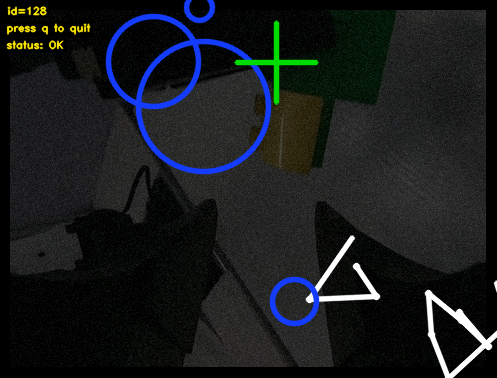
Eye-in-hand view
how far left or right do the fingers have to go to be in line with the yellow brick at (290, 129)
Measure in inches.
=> Right: 0.4 inches
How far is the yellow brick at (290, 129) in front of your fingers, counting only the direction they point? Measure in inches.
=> 0.6 inches
